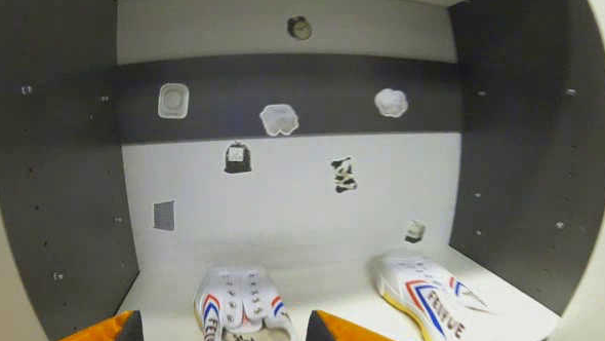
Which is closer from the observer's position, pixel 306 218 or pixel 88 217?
pixel 88 217

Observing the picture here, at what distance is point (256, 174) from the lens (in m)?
0.444

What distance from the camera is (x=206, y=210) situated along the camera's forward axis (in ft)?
1.440

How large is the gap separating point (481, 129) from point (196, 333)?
1.596 ft

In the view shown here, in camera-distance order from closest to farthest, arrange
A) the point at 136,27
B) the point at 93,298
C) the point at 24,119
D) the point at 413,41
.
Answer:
the point at 24,119, the point at 93,298, the point at 136,27, the point at 413,41

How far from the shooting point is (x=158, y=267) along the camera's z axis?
43.9 centimetres

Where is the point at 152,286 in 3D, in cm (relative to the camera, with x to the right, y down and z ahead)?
(-20.1, 18.5, 39.4)

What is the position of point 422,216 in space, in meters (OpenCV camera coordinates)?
(0.203, 0.083, 0.515)

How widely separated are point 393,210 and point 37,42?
1.665ft

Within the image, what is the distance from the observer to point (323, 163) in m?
0.462

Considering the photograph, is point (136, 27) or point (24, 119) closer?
point (24, 119)

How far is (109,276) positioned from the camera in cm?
30.3

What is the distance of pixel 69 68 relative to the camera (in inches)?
8.97

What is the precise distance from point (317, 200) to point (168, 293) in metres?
0.255

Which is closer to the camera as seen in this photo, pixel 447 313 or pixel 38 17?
pixel 38 17

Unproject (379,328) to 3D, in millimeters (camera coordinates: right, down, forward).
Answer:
(97, 196, 323)

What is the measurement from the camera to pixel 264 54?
1.343 ft

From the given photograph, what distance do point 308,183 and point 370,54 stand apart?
0.229 meters

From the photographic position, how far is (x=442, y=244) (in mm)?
535

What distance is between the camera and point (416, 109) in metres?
0.475

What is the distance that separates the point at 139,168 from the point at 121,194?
1.92 inches

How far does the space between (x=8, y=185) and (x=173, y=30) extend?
1.076 feet

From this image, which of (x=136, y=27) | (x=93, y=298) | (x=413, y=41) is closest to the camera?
(x=93, y=298)
